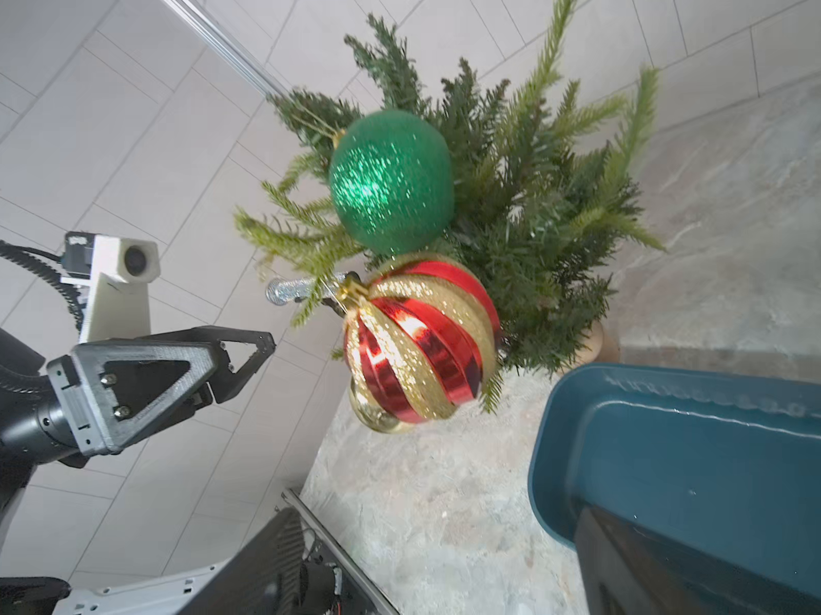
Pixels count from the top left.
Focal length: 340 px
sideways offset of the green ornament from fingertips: left: 2.1 cm
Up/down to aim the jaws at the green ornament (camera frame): up
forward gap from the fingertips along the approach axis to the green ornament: 8.6 cm
